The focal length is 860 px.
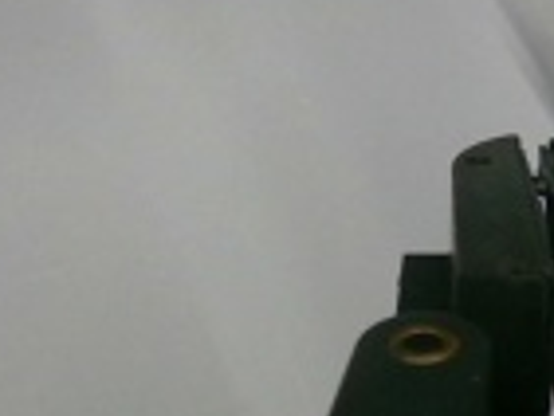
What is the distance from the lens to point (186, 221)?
198 mm

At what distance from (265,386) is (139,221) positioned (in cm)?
4.6

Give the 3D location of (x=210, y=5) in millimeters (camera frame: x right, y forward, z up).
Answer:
(-16, 226, 52)

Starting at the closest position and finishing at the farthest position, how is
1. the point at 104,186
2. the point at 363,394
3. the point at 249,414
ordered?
the point at 363,394 → the point at 249,414 → the point at 104,186

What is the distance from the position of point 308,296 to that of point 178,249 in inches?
1.18

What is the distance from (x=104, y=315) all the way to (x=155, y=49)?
69 mm

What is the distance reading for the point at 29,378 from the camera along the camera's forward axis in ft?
0.600

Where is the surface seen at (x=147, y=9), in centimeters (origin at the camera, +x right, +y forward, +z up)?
(-3.1, 22.5, 5.0)

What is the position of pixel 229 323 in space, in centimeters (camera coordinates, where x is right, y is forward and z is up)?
(-0.9, 18.7, -2.4)

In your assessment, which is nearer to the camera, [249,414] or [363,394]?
[363,394]

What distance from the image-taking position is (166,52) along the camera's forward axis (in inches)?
8.61

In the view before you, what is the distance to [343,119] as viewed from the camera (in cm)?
21.0

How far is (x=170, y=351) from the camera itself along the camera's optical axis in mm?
185

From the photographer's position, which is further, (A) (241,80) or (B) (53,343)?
(A) (241,80)

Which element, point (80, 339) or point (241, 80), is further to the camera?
point (241, 80)

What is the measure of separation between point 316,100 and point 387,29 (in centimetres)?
3.0

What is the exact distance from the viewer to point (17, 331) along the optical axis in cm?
18.7

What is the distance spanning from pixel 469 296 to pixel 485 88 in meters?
0.149

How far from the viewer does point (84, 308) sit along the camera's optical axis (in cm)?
18.9

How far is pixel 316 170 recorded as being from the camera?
0.204m

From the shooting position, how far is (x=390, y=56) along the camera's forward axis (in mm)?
219

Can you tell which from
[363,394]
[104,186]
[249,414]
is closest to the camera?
[363,394]

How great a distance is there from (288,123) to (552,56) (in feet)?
0.241
